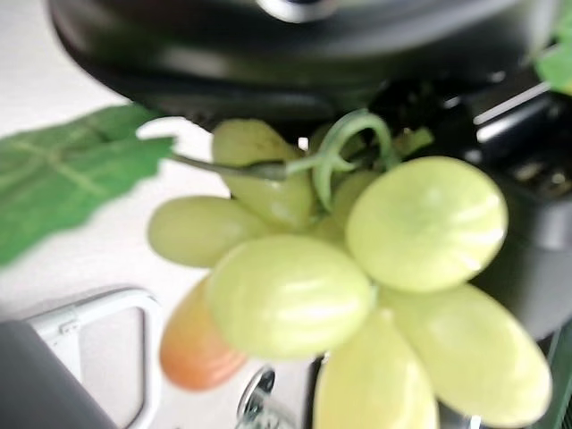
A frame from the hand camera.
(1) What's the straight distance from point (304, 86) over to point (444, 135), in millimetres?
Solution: Roughly 31 millimetres
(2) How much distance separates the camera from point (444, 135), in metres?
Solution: Roughly 0.058 metres
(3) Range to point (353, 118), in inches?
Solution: Roughly 2.5 inches
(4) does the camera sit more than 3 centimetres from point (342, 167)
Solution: Yes
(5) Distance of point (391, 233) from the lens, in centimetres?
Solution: Roughly 5.2 centimetres
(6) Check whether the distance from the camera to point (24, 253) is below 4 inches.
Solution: Yes
